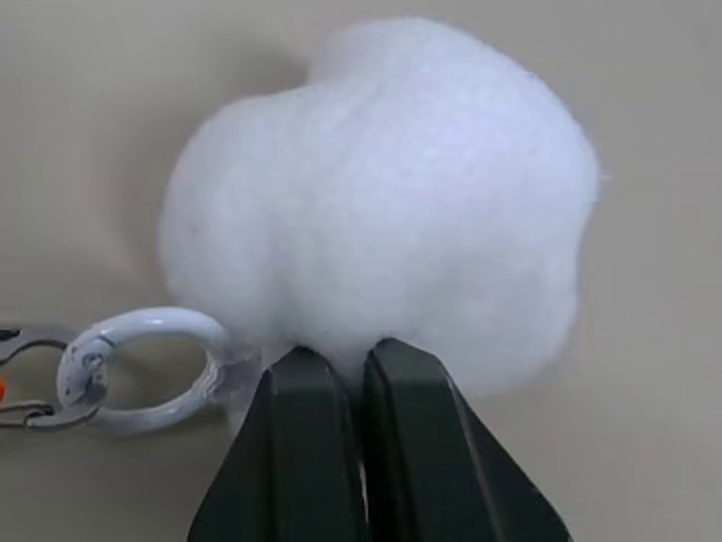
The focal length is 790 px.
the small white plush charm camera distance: 89mm
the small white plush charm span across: 56mm
